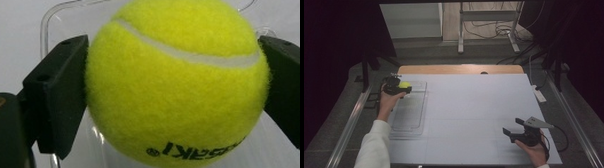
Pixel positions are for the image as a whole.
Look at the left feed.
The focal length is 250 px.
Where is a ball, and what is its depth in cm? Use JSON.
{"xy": [176, 77], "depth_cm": 7.7}
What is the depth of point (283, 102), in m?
0.093
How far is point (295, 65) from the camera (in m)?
0.086
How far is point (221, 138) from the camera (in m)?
0.083
